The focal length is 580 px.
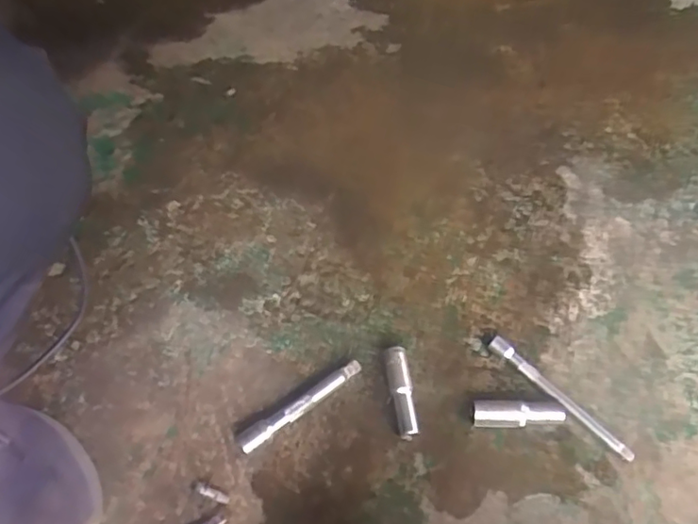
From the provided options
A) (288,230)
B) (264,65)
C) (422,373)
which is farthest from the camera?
(264,65)

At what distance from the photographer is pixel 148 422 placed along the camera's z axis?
514 millimetres

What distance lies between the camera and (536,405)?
512 millimetres

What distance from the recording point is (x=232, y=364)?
542mm

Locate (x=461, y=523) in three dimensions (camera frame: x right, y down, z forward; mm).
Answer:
(93, 216, 476)

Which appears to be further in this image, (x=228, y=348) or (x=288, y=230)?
(x=288, y=230)

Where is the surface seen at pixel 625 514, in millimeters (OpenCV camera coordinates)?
(229, 209, 478)

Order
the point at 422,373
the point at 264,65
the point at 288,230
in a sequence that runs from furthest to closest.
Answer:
the point at 264,65, the point at 288,230, the point at 422,373

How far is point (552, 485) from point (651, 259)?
267 millimetres

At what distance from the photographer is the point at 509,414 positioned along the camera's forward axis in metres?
0.505

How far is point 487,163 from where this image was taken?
671 mm

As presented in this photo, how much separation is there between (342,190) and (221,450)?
31.5 cm

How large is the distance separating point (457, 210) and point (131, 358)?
36.8cm

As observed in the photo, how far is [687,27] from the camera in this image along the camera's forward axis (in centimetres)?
80.8

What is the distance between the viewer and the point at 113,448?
1.652 feet

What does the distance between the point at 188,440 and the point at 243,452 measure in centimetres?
5.1

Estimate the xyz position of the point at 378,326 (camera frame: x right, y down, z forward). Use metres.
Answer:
(0.029, 0.063, 0.567)

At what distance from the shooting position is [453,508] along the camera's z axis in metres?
0.481

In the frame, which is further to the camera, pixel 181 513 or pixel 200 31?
pixel 200 31

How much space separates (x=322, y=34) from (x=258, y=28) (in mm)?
89

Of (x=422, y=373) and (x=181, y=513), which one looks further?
(x=422, y=373)

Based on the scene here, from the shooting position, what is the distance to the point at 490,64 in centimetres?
77.6

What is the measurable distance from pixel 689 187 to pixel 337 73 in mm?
452
